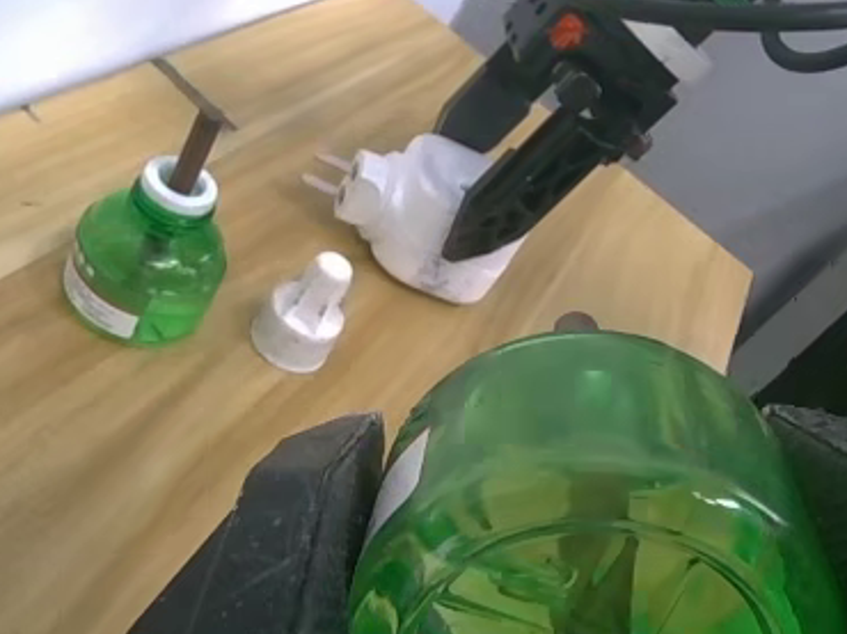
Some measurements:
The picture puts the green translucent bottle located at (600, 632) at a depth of 7.8 centimeters.
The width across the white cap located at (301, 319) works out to 2.4 centimeters.
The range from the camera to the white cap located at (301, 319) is 29.5 centimeters.
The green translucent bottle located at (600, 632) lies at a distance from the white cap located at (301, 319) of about 23.2 centimeters.
